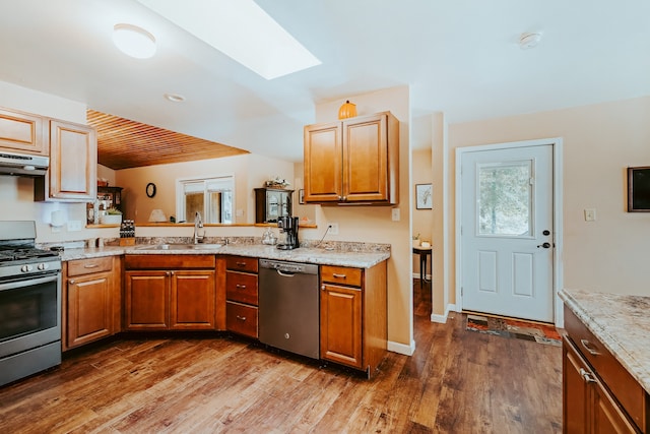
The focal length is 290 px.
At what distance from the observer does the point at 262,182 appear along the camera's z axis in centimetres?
606

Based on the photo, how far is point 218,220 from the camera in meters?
6.30

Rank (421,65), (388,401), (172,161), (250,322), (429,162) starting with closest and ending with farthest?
1. (388,401)
2. (421,65)
3. (250,322)
4. (429,162)
5. (172,161)

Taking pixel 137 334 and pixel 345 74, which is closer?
pixel 345 74

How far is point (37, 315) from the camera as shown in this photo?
2168mm

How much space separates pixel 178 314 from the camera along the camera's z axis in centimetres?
279

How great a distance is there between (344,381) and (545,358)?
1.76 m

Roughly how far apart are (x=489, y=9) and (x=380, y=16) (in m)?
0.61

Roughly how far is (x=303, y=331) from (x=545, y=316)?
2.75 metres

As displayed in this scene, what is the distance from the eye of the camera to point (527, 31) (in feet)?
6.06

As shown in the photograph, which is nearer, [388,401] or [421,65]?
[388,401]

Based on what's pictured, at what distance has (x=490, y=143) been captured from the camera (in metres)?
3.44

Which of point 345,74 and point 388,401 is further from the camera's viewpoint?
point 345,74

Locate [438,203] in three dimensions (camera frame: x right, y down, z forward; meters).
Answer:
(1.31, -0.15, 3.35)

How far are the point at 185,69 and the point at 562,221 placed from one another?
3916 millimetres

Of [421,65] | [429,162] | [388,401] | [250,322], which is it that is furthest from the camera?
[429,162]

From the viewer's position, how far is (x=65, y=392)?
77.7 inches

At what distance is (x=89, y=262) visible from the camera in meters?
2.53

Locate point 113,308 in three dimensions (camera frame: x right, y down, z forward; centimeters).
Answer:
(-196, 85, 269)

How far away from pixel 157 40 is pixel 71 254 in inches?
76.3

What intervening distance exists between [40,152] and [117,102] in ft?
2.67

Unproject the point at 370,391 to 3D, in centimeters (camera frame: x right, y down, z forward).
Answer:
(31, 122, 202)

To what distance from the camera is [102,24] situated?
178cm
